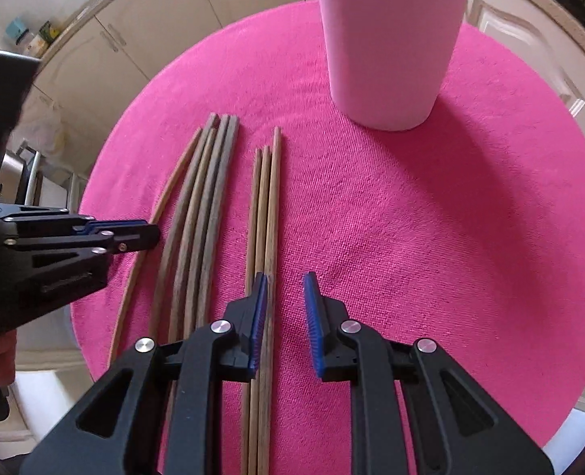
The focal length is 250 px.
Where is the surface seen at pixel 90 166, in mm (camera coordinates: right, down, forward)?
(-1240, -405, 1117)

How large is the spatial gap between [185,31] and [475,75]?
114.3cm

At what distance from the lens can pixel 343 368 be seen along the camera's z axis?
0.235 feet

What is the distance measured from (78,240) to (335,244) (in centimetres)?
14.3

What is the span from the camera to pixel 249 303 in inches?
3.90

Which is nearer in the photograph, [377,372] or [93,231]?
[377,372]

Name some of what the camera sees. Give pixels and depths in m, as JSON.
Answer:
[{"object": "light stick", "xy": [136, 271], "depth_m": 0.160}]

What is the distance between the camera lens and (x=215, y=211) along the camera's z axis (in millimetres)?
157

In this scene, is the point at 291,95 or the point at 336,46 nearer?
the point at 336,46

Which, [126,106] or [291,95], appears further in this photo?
[126,106]

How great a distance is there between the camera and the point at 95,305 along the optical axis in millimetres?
164

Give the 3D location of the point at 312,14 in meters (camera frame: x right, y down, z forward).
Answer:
(0.025, -0.246, 0.194)

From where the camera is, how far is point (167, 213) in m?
0.167

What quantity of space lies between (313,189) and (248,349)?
10.3cm

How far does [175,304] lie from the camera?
0.486 ft

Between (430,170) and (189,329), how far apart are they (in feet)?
0.604

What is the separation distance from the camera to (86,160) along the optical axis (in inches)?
41.62

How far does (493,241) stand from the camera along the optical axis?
0.121 m
